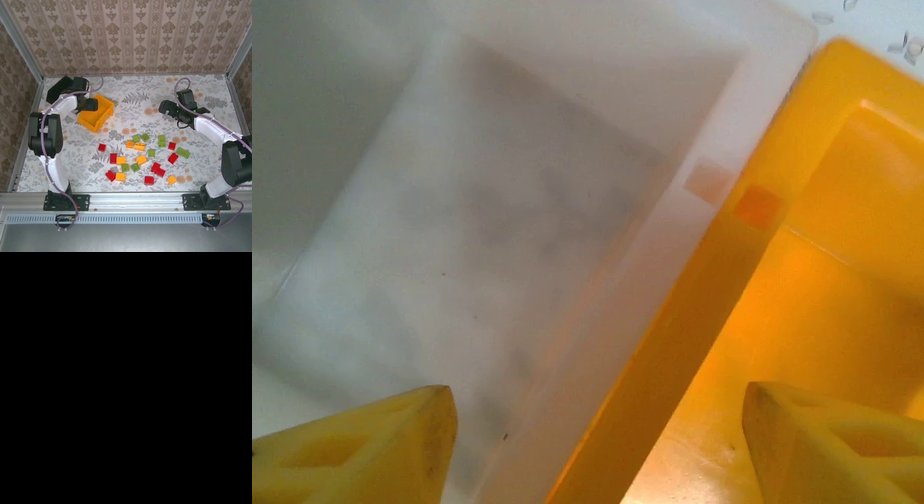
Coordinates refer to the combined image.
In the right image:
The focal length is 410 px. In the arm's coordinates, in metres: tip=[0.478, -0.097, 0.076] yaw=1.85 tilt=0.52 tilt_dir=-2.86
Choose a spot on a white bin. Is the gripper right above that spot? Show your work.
White bin: pixel (494, 210)
Going straight down, the gripper lands at: (599, 402)
Error right in the image ≈ -0.038 m
Error up in the image ≈ 0.055 m
Image right, in the arm's axes = (cos(yaw), sin(yaw)) = (cos(1.85), sin(1.85)) = (-0.276, 0.961)
Image up, in the arm's axes = (-sin(yaw), cos(yaw)) = (-0.961, -0.276)
Move = error right × image right + error up × image up = -0.038 × (-0.276, 0.961) + 0.055 × (-0.961, -0.276) = (-0.042, -0.052) m
Target = tip + move = (0.478, -0.097) + (-0.042, -0.052) = (0.436, -0.149) m
Distance to move = √((-0.042)² + (-0.052)²) = 0.067 m
Lined up (within 0.02 m)? 0.067 ≥ 0.02, so no
